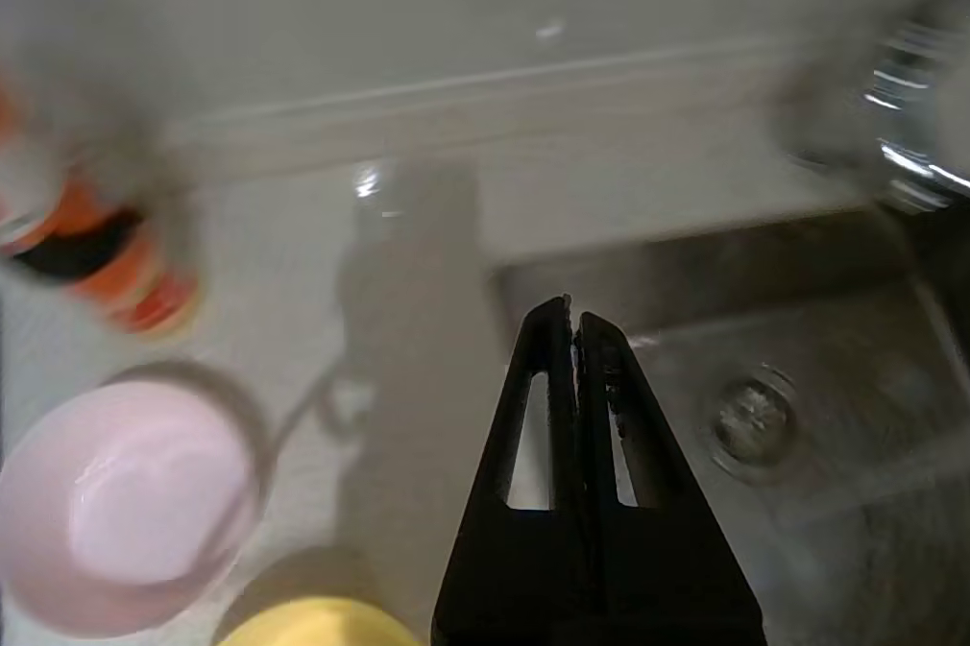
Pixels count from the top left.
Prompt: Down or up: in the picture, where is the pink bowl located at (x=121, y=505) compared with the yellow bowl located at (x=323, y=634)?
[A] down [B] up
Response: [B]

Prompt: Compared with the yellow bowl located at (x=323, y=634), which side is the pink bowl located at (x=121, y=505) on in the image, left or right?
[A] right [B] left
Response: [B]

Prompt: Would the gripper, opening to 200 millimetres, be wide enough for the pink bowl located at (x=121, y=505)?
[A] No [B] Yes
Response: [B]

